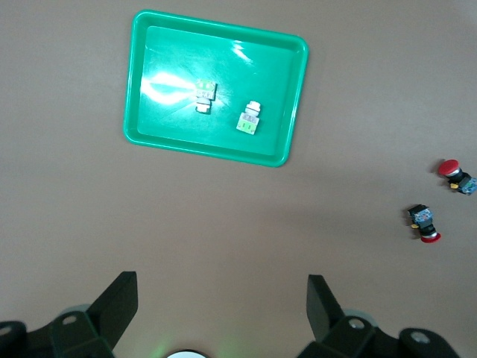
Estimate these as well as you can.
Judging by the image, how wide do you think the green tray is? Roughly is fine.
around 33 cm
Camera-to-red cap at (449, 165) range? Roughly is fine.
around 59 cm
